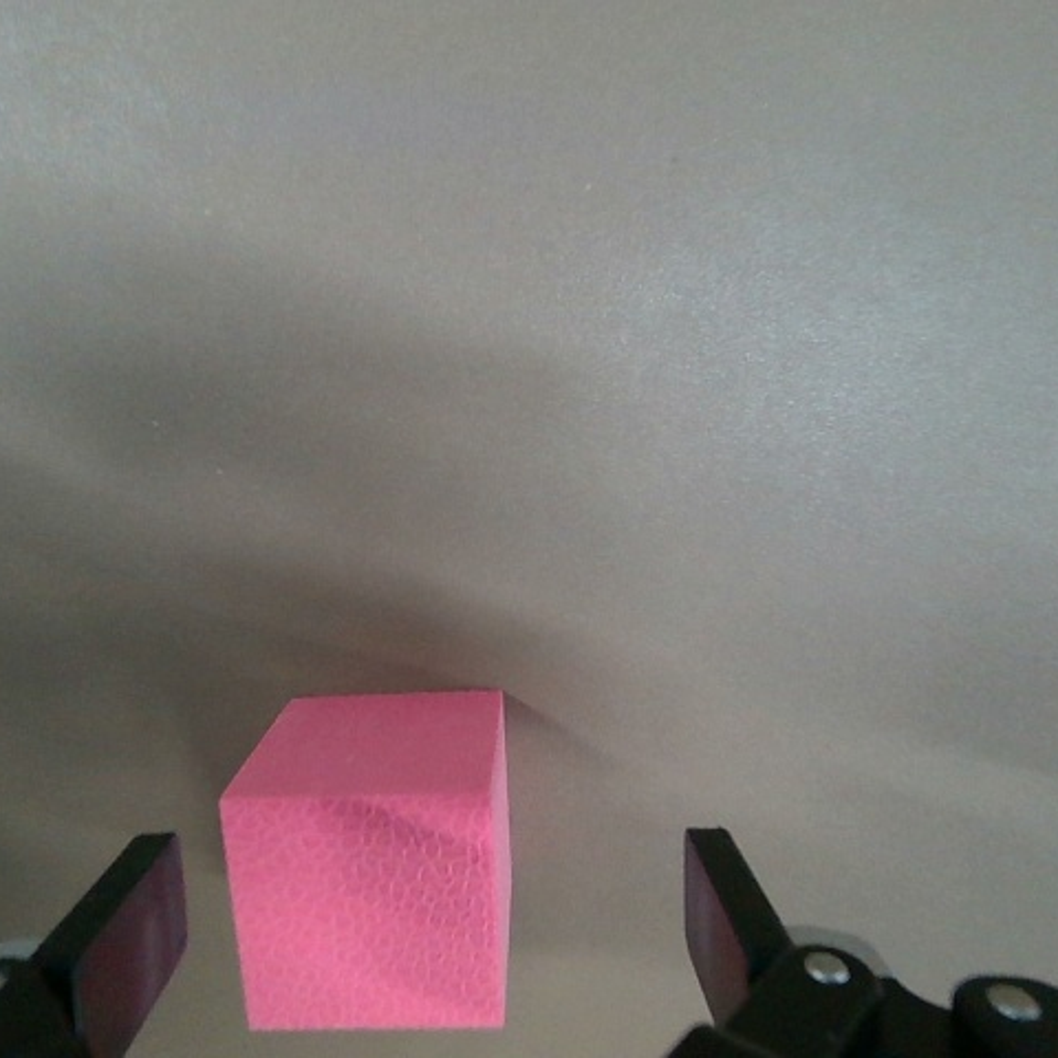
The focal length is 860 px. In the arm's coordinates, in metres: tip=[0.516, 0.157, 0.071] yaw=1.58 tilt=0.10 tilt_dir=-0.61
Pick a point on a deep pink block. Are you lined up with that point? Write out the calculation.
Deep pink block: at (366, 847)
Going straight down, the gripper lands at: (447, 784)
Offset right in the picture ≈ -0.017 m
Offset up in the picture ≈ -0.012 m
Picture right, in the arm's axes = (cos(yaw), sin(yaw)) = (cos(1.58), sin(1.58)) = (-0.009, 1.000)
Picture up, in the arm's axes = (-sin(yaw), cos(yaw)) = (-1.000, -0.009)
Move = offset right × picture right + offset up × picture up = -0.017 × (-0.009, 1.000) + (-0.012) × (-1.000, -0.009) = (0.012, -0.017) m
New position = tip + move = (0.516, 0.157) + (0.012, -0.017) = (0.528, 0.140) m
Length of the move = √(0.012² + (-0.017)²) = 0.021 m
Lined up (within 0.02 m)? 0.021 ≥ 0.02, so no
